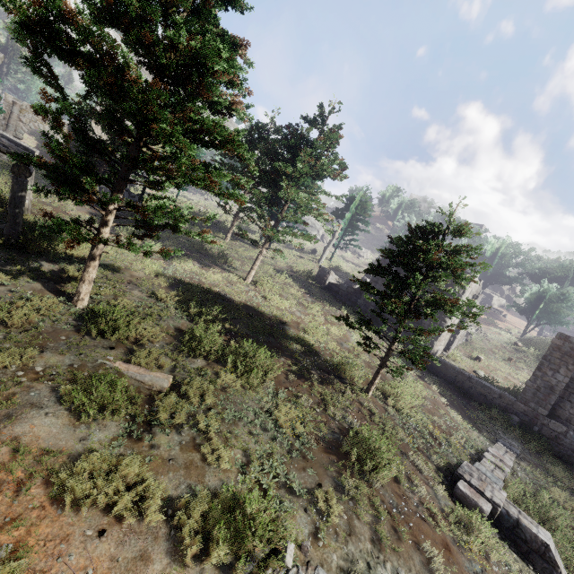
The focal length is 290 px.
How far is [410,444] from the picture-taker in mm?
9922

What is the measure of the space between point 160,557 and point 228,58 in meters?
10.5

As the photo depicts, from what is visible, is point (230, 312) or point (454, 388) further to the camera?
point (454, 388)

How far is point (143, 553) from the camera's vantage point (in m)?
4.30

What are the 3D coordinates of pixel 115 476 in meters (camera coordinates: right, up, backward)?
(-2.98, -3.29, -4.97)

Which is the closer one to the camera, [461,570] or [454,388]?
[461,570]

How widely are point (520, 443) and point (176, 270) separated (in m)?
19.5

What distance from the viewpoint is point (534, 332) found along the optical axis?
169 ft

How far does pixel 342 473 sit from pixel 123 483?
16.6ft

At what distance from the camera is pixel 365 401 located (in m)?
11.1

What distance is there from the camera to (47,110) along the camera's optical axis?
19.3 feet

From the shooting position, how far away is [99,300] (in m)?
9.80

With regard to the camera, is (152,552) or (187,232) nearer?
(152,552)

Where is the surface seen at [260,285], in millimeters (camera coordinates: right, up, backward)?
(-1749, 89, -18969)

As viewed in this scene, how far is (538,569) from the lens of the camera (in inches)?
301

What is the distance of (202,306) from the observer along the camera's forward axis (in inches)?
481

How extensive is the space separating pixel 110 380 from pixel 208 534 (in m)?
3.95

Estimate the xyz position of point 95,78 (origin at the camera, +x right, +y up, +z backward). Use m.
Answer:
(-4.41, 4.80, -6.61)

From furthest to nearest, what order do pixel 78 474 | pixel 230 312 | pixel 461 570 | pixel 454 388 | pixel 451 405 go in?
pixel 454 388
pixel 451 405
pixel 230 312
pixel 461 570
pixel 78 474

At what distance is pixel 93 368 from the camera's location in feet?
22.8

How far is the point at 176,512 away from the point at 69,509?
1.55m

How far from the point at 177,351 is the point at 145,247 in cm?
343

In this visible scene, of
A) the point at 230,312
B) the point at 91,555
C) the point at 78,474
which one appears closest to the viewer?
the point at 91,555
